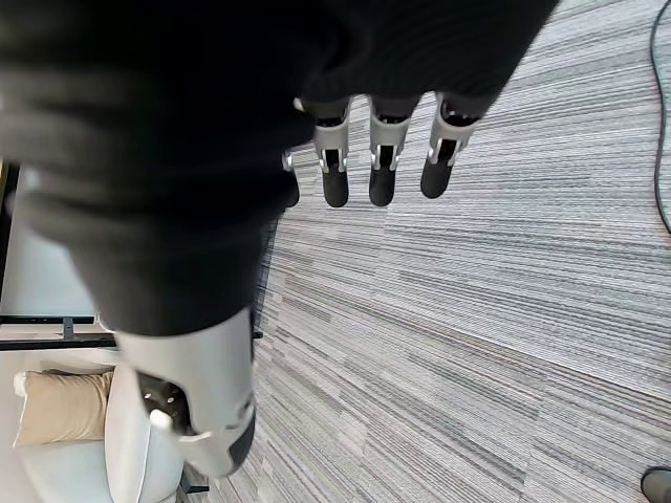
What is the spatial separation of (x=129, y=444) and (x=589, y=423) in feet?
4.581

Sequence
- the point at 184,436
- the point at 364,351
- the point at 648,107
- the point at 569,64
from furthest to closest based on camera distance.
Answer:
the point at 364,351, the point at 569,64, the point at 648,107, the point at 184,436

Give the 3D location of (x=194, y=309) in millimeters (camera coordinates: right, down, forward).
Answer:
(-24, 8, 62)

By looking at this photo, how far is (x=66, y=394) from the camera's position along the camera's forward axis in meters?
1.400

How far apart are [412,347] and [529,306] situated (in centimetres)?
26.0

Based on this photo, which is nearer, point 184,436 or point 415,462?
point 184,436

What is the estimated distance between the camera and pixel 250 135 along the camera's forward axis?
0.053 metres

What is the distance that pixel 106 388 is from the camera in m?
1.479

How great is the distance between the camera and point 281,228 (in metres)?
1.251

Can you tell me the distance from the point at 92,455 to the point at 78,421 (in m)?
0.172

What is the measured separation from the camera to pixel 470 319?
65.6 centimetres

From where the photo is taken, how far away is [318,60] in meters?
0.055

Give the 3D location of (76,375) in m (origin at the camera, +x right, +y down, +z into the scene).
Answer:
(-1.101, 0.488, 1.465)

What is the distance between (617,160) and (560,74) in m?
0.192

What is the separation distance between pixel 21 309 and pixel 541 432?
140.4 centimetres

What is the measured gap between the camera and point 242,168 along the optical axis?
0.055m

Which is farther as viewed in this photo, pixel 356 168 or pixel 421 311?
pixel 356 168

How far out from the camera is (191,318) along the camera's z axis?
62 millimetres

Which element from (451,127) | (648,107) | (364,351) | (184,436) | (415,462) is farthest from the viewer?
(364,351)

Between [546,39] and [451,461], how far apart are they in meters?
0.822

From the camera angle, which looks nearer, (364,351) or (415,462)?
(415,462)

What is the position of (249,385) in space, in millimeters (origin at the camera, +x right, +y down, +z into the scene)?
(-19, 30, 84)

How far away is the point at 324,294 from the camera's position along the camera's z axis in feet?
3.309
